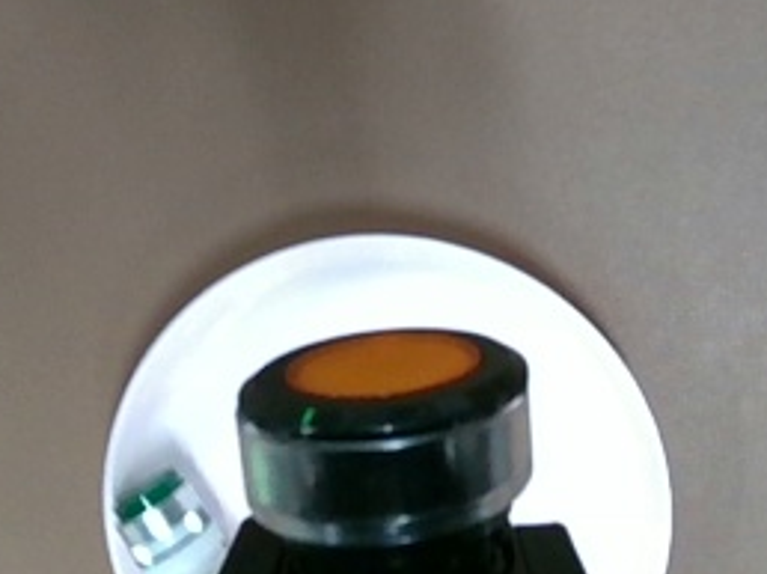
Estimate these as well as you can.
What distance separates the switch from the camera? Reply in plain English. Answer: The distance from the camera to the switch is 5.1 inches.
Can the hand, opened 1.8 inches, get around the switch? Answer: yes
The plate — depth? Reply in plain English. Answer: Seen from the camera, the plate lies at a depth of 14.6 inches.
